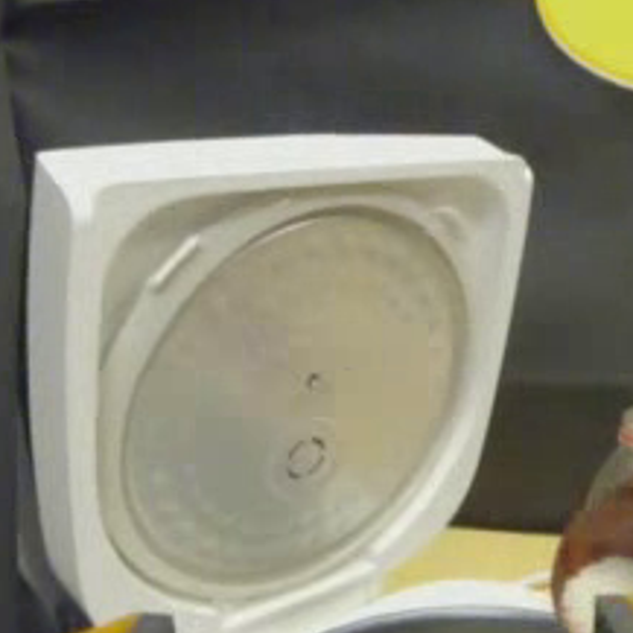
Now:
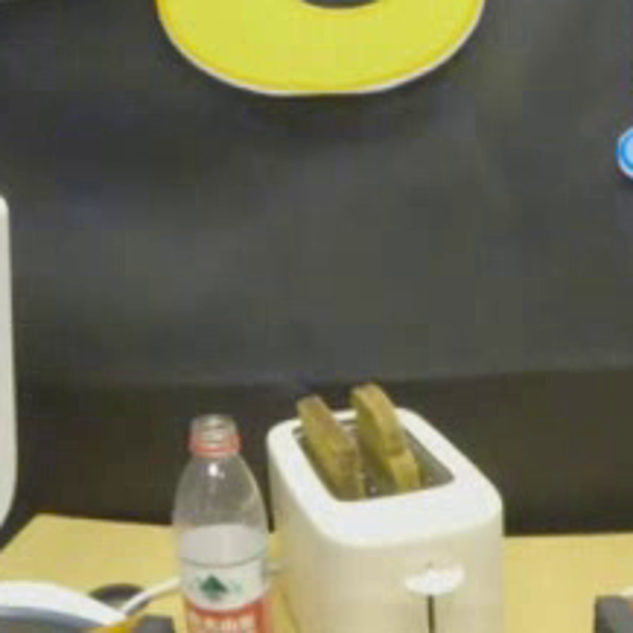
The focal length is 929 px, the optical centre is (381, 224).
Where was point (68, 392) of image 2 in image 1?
hidden
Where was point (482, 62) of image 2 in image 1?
out of view
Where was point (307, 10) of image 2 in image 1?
out of view
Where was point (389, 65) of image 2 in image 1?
out of view
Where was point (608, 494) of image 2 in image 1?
out of view
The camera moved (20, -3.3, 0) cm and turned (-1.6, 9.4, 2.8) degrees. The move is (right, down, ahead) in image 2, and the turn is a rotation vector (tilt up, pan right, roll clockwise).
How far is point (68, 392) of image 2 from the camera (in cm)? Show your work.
Same point in image 1: hidden, so can't triangulate
Depth ≈ 86.9 cm
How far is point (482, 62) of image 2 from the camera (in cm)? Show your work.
Same point in image 1: out of view, so can't triangulate
Depth ≈ 80.2 cm
